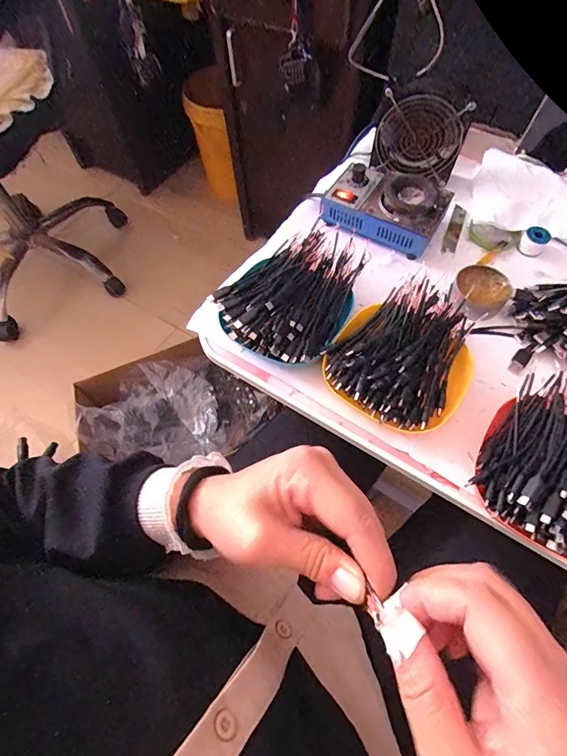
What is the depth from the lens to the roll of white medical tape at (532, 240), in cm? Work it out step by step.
Edge pixels: (544, 228), (523, 255)
Actual span across the line of sight: about 4.5 cm
Apparent span = sqrt((544 - 523)^2 + (255 - 228)^2) = 34 px
Focal length: about 380 px
Depth = focal length * actual span / apparent span = 380 * 4.5 / 34 = 50.3 cm
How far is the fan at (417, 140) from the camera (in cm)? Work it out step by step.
Edge pixels: (377, 111), (468, 130)
Actual span across the line of sight: about 13.0 cm
Apparent span = sqrt((468 - 377)^2 + (130 - 111)^2) = 93 px
Depth = focal length * actual span / apparent span = 380 * 13.0 / 93 = 53.1 cm
